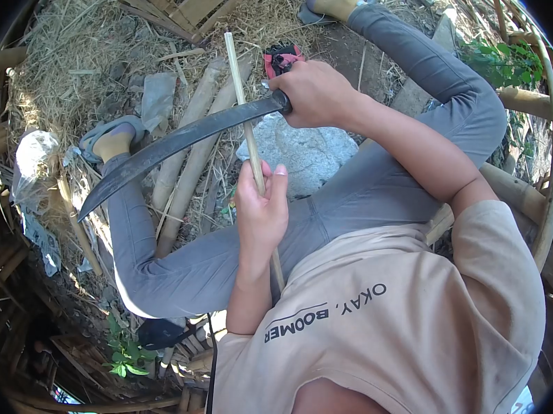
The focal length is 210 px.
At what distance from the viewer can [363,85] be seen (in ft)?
1.50

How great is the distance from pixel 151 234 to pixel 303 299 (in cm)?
40.4

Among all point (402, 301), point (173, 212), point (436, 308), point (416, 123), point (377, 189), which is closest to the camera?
point (436, 308)

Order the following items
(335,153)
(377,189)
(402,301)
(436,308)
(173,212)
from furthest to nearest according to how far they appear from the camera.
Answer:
(173,212) → (335,153) → (377,189) → (402,301) → (436,308)

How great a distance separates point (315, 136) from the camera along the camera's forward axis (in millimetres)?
415

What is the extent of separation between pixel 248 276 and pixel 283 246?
0.10 meters

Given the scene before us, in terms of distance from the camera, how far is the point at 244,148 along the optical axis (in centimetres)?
42.3

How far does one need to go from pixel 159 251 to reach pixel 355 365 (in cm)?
59.8

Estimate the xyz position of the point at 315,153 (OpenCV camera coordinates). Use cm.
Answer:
(8.1, -11.0, 42.6)

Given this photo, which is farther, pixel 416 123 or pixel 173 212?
pixel 173 212

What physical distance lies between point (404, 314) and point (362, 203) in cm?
20.4

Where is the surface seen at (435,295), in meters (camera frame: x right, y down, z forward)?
(0.150, 0.081, 0.145)

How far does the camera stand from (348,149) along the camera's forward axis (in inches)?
16.57

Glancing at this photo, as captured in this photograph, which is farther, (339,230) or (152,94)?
(152,94)

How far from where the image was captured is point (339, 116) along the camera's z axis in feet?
0.79

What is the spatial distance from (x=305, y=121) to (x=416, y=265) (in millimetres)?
222

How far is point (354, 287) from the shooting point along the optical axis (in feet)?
0.72

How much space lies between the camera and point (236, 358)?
256mm

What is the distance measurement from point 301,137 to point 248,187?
21.1 cm

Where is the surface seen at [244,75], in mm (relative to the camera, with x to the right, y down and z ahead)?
(-71, -300, 411)

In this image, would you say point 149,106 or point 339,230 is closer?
point 339,230

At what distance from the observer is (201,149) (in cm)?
46.9

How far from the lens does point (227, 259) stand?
0.36 metres
